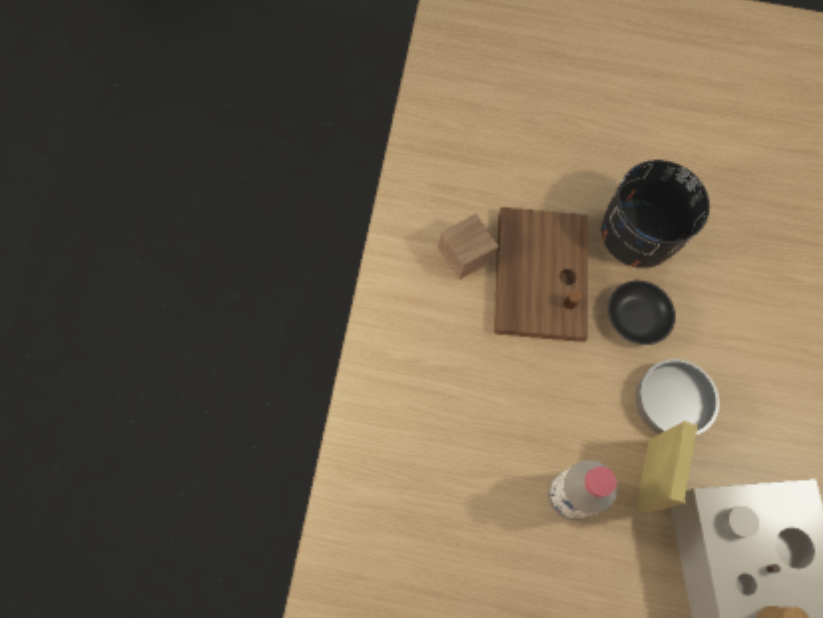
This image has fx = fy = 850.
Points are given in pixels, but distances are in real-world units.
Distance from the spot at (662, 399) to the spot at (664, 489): 153 mm
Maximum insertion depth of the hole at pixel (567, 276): 14 mm
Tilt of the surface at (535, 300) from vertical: 90°
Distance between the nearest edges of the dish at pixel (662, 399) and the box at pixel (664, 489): 8 mm
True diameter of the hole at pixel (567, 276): 22 mm
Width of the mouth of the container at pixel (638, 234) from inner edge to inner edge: 108 mm
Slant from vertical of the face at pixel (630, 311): 88°
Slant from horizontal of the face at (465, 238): 0°
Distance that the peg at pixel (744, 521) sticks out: 18 mm
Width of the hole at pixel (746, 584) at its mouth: 22 mm
